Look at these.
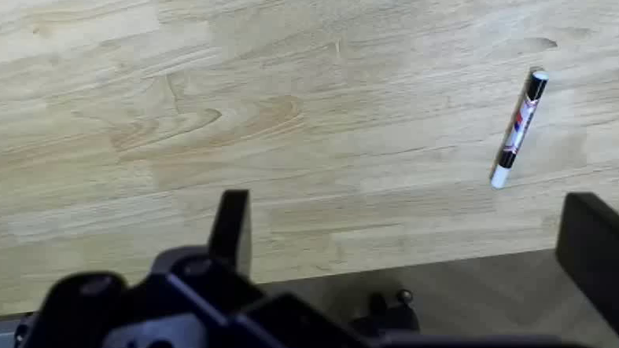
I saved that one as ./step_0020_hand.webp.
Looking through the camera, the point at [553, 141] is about 662 mm away.
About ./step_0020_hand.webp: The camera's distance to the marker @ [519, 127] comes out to 641 mm.
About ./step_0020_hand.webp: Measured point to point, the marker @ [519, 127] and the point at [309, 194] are 259 mm apart.
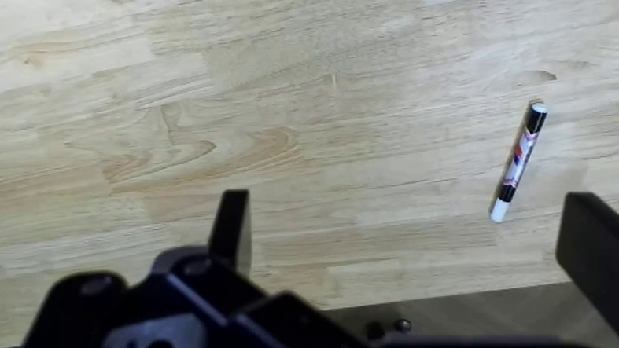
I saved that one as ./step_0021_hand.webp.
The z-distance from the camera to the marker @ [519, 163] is 633 mm.
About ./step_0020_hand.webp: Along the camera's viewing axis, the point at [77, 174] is 734 mm out.
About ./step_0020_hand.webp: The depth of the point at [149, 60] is 639 mm.
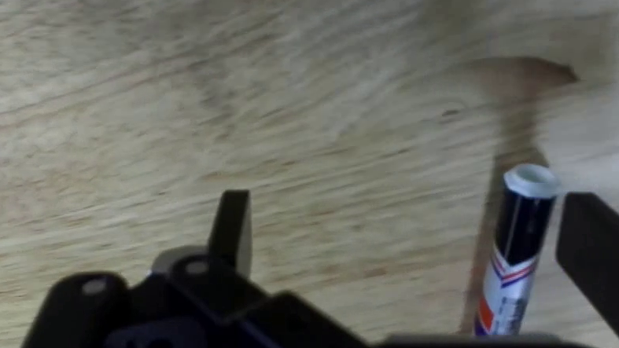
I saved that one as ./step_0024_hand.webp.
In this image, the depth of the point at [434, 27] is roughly 170 mm.
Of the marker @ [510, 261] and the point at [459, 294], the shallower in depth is the marker @ [510, 261].
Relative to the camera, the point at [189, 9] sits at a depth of 178 mm.
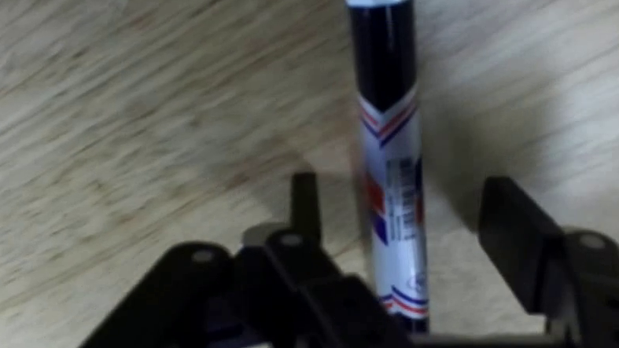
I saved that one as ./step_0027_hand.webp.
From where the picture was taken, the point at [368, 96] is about 140 mm away.
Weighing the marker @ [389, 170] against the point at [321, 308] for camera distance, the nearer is the point at [321, 308].
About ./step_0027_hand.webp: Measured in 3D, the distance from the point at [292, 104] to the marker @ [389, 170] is 32 mm.
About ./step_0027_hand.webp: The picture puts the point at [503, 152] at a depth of 164 mm.
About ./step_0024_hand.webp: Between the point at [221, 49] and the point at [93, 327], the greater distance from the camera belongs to the point at [221, 49].
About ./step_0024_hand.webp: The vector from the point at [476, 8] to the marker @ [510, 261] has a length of 82 mm.
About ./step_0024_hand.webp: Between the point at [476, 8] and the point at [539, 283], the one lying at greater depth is the point at [539, 283].
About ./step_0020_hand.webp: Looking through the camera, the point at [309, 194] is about 725 mm away.
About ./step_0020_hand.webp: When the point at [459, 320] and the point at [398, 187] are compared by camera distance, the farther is the point at [459, 320].
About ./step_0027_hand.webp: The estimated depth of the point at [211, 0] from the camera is 142 mm.
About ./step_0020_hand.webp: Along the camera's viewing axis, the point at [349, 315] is 1900 mm out.
